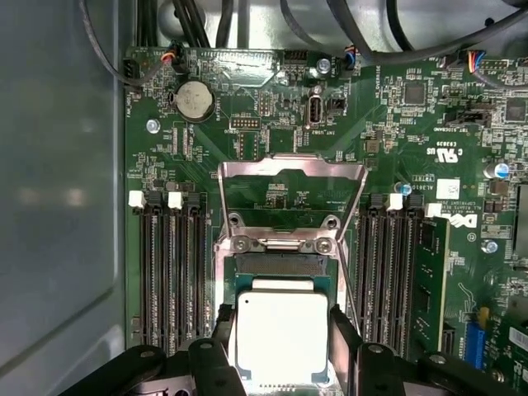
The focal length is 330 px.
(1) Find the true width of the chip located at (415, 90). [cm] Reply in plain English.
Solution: The chip located at (415, 90) is approximately 1.2 centimeters in width.
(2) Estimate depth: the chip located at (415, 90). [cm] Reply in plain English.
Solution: In camera coordinates, the chip located at (415, 90) has a depth of 18.2 centimeters.
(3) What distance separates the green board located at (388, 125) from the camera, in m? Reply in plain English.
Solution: The green board located at (388, 125) lies at roughly 0.184 meters from the camera.
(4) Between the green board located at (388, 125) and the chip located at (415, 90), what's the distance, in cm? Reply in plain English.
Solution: The distance of the green board located at (388, 125) from the chip located at (415, 90) is about 2.5 centimeters.
